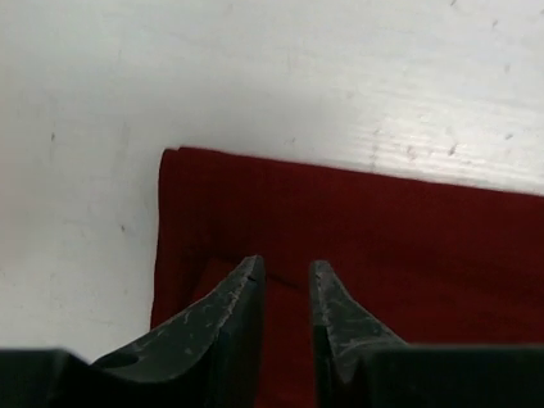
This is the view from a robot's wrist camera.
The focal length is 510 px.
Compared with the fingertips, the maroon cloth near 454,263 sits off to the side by 2.7 inches to the right.
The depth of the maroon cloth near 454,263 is 8.4 inches.
